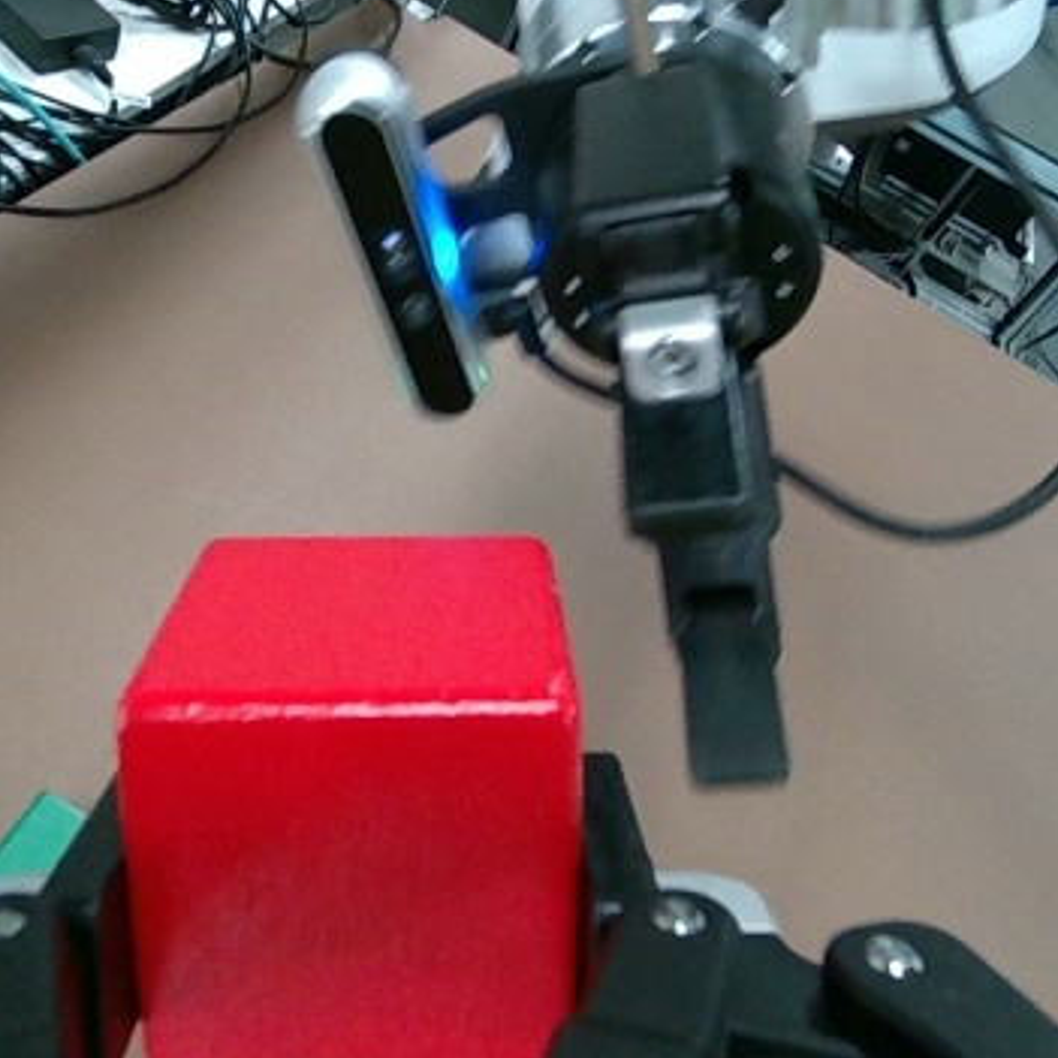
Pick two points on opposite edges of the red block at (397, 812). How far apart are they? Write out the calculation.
Actual span ≈ 4.8 cm
Endpoints: (125, 812), (580, 812)
Span in pixels = 580 - 125 = 455 px
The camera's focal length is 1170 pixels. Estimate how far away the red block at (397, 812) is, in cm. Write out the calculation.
Distance = focal length × actual span / span in pixels = 1170 × 4.8 / 455 = 12.3 cm
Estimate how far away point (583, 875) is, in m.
0.13
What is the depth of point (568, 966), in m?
0.13
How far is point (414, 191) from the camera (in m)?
0.31
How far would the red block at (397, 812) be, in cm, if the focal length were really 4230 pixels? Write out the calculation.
Distance = focal length × actual span / span in pixels = 4230 × 4.8 / 455 = 44.6 cm
